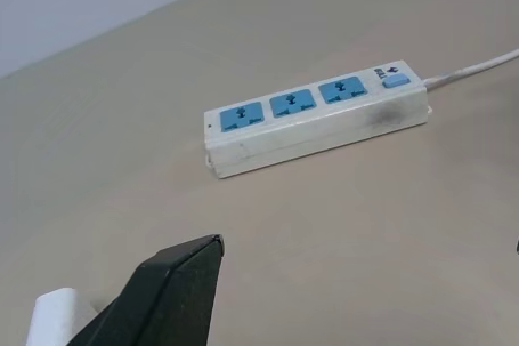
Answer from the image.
If the image were flipped top-to-bottom, would the blue switch lie to the left or right of the power strip?
(1) left (2) right
Answer: (2)
To push the power strip away from the blue switch, which side of the power strip does my hand go on, left or right, from the camera's view?
(1) left (2) right
Answer: (2)
